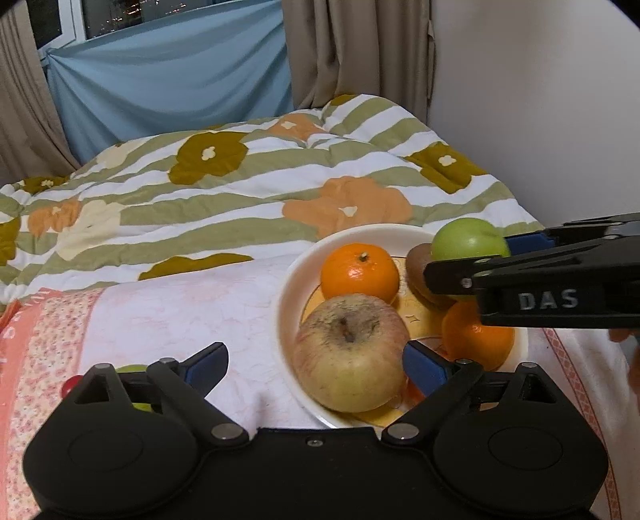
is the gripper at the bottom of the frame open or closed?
open
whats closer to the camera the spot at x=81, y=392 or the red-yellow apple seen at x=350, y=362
The spot at x=81, y=392.
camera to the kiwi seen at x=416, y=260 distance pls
0.238 metres.
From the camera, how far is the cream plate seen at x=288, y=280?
0.234 metres.
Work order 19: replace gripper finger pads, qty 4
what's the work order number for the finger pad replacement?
It's work order 19.
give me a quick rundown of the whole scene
A plate of mixed fruit sits on a light cloth with a patterned border, with black gripper jaws reaching in around it. Behind it is a rumpled bedspread with green and white stripes and big flowers. Further back there are taupe curtains, a blue cloth below a window, and a plain pale wall.
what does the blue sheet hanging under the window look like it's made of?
It looks like fabric.
